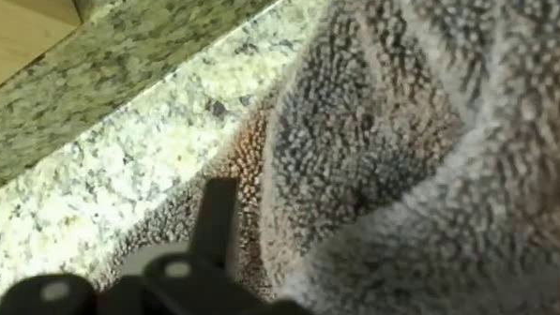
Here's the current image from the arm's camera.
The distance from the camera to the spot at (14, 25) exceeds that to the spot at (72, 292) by 0.17 metres.
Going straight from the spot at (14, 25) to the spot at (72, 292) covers 0.20 metres.
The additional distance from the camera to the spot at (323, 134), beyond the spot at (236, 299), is 0.04 metres.
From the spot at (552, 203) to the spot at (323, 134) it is 0.05 metres.
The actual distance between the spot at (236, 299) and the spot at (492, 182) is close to 0.05 metres.
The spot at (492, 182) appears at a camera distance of 0.12 metres.
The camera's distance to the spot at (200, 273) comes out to 0.12 metres.
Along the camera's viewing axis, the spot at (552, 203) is 0.12 metres out.
